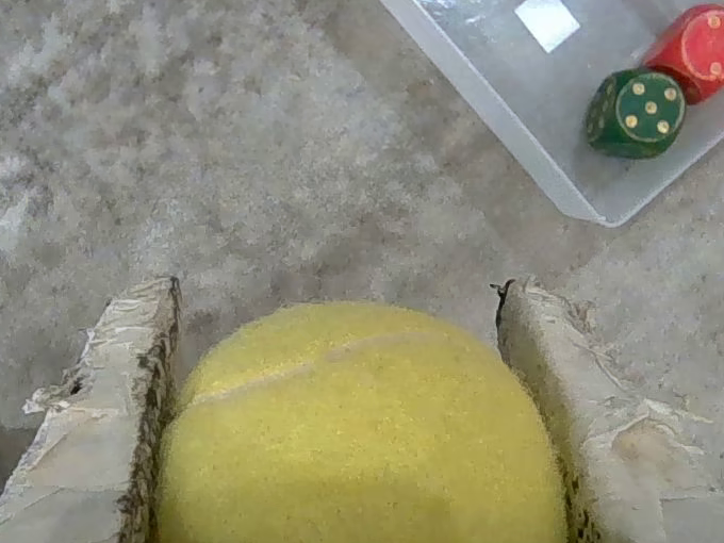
(1) Give the 3D distance separating the red die at (700,51) and the green die at (634,120). Report lengths in millimeters. A rough figure will do.
Solution: approximately 61 mm
(2) Looking at the green die at (634,120), how wide is it (millimeters)? A rough figure will do.
Solution: approximately 61 mm
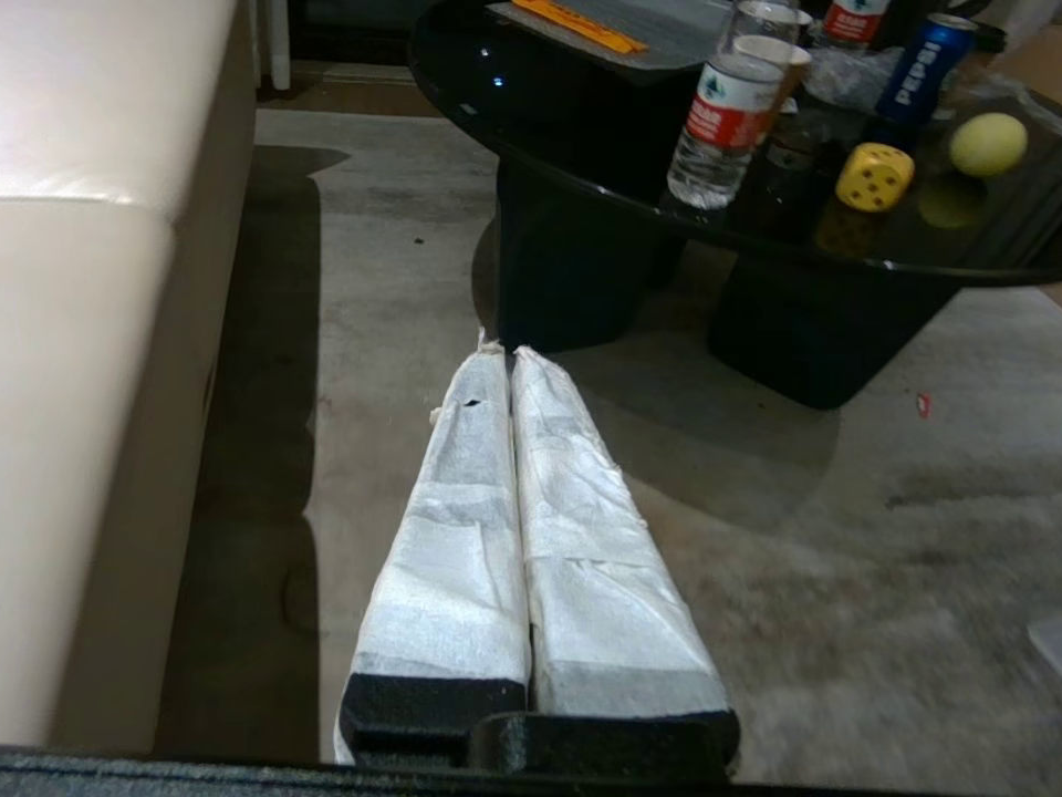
(3) Looking at the yellow die at (877,173), how wide is it (millimeters)? A rough figure will do.
Solution: approximately 60 mm
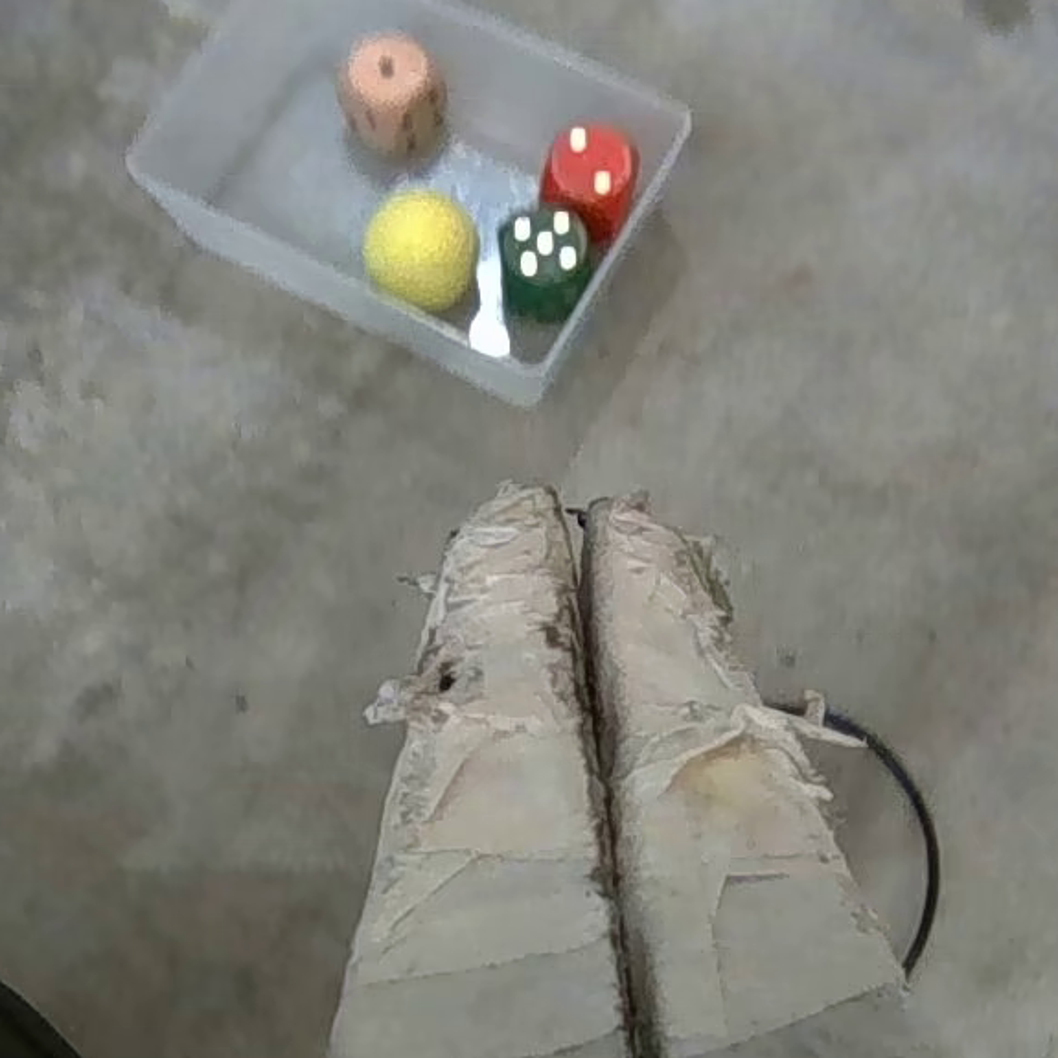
(4) Looking at the red die at (591,155), how wide is it (millimeters)? A rough figure will do.
Solution: approximately 54 mm
